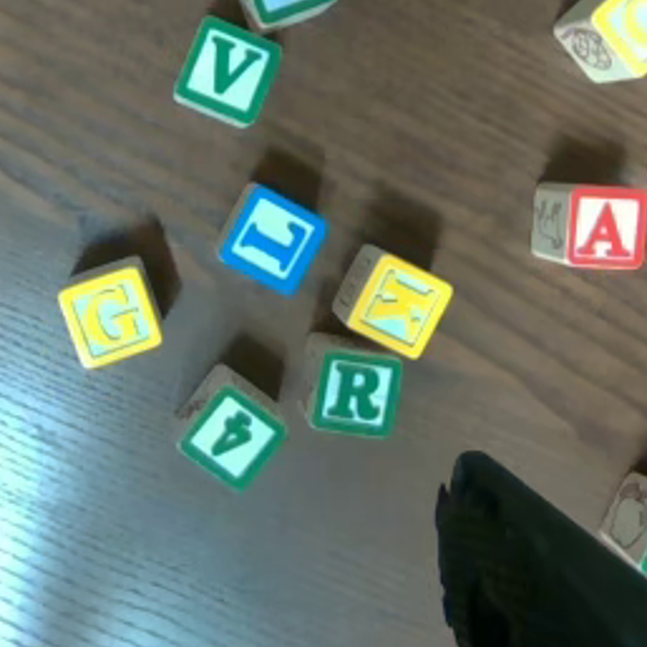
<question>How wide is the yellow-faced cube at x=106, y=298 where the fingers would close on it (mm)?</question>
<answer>31 millimeters.</answer>
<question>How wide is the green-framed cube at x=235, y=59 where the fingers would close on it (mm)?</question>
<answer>30 millimeters.</answer>
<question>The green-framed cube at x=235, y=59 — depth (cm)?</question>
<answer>28.6 centimeters.</answer>
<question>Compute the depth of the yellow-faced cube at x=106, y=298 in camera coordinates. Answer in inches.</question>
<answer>11.4 inches.</answer>
